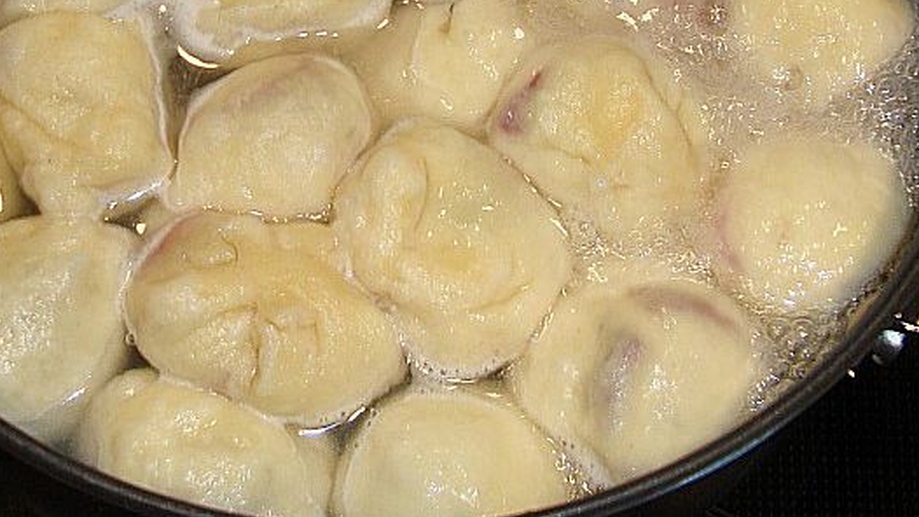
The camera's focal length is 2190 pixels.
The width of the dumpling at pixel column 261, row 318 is 0.042 m.
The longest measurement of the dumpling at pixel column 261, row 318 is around 0.063 m.
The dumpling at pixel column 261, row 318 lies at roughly 0.480 m from the camera.
